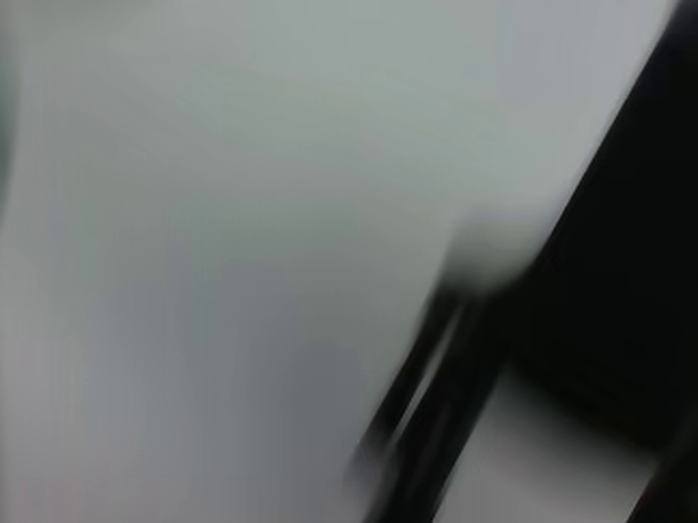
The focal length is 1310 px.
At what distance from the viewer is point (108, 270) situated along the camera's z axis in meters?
0.467

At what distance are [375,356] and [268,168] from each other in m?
0.088

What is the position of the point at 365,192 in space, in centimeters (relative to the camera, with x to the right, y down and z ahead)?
(0.6, -2.6, 50.0)

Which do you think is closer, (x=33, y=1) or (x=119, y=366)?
(x=119, y=366)

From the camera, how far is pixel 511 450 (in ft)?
1.468

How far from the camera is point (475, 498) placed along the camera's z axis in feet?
1.429

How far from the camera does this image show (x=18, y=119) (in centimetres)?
50.0

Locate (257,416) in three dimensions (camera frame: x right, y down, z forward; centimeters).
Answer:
(-3.1, 5.2, 44.1)

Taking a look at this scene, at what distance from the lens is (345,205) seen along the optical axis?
49.6cm

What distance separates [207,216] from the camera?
0.485 meters

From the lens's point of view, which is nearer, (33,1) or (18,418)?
(18,418)

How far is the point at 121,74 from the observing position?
0.520 meters

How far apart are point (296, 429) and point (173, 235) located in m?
0.088

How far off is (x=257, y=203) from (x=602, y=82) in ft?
0.508

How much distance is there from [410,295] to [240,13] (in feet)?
0.496

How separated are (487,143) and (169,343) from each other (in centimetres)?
15.4

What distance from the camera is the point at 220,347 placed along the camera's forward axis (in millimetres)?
454

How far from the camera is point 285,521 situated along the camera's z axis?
42.2 cm

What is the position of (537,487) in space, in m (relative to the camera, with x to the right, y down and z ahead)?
(0.060, 0.073, 0.441)

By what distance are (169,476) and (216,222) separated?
10.3 cm
